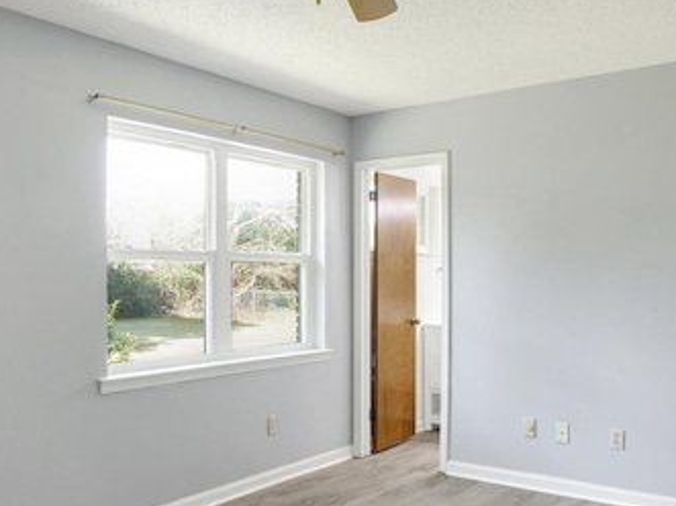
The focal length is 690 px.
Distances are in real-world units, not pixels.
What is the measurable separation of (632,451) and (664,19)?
2.24 metres

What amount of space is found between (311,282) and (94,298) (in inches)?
71.3

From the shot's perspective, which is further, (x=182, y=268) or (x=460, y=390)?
(x=460, y=390)

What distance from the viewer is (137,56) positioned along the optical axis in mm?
3435

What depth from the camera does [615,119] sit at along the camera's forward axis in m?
4.08

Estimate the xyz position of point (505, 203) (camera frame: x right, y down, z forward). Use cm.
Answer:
(101, -30, 441)

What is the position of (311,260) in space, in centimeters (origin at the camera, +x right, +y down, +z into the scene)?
(-19, 5, 471)

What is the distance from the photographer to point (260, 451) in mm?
4076

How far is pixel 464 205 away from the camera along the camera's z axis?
14.9ft

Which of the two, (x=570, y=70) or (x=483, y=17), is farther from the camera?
(x=570, y=70)

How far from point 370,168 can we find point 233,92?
1.31m

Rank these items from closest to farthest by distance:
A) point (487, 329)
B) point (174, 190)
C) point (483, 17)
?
point (483, 17)
point (174, 190)
point (487, 329)

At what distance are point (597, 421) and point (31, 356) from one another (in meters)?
3.07

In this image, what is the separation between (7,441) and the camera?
2767 mm

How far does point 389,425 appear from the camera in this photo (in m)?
5.17

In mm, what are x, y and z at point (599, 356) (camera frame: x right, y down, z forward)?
(1461, 589, 4084)

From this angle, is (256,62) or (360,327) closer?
(256,62)

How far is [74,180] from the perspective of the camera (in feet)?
10.2

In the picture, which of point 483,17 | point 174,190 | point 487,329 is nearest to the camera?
point 483,17

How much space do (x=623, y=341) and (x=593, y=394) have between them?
349 millimetres

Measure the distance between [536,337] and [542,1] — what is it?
203 cm

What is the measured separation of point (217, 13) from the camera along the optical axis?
2999 millimetres

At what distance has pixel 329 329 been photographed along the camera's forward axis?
15.6 ft
